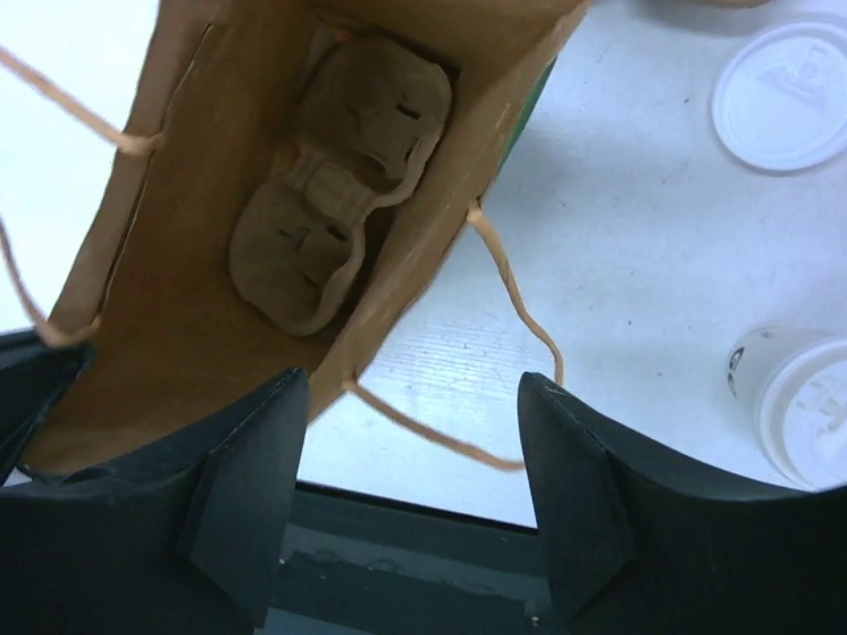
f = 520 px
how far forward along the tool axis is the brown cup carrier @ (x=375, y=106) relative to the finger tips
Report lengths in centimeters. 24.4 cm
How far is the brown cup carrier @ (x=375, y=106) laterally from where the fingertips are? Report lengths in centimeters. left 2.7 cm
